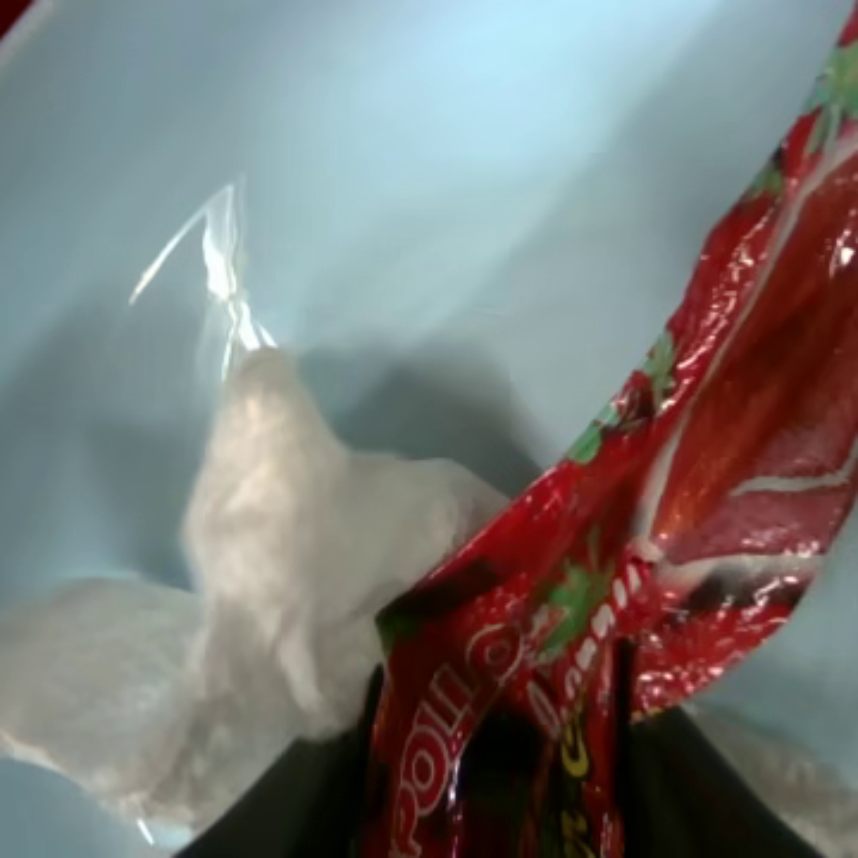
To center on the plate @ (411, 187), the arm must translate left.
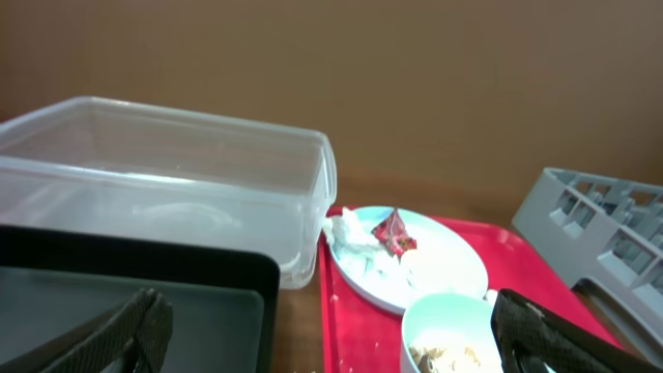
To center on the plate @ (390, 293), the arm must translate right.
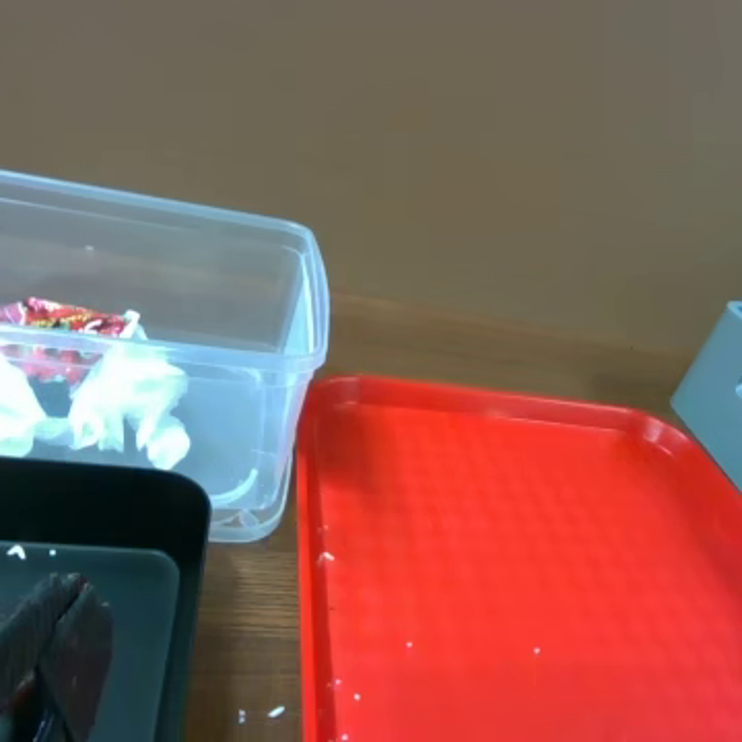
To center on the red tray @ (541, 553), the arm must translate right.
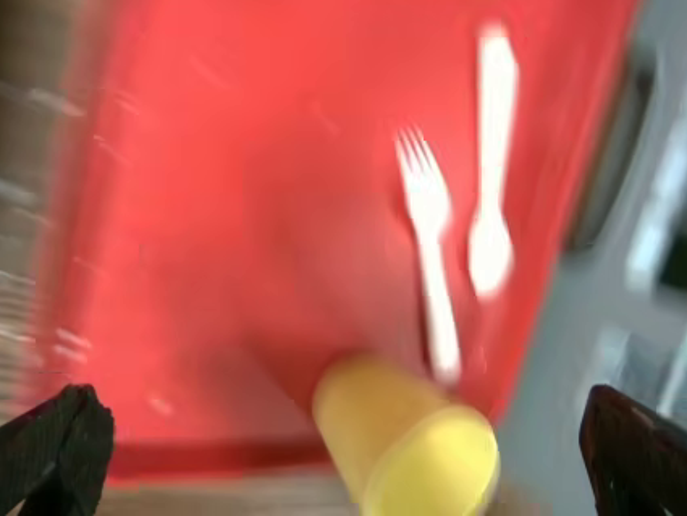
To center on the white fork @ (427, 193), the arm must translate right.
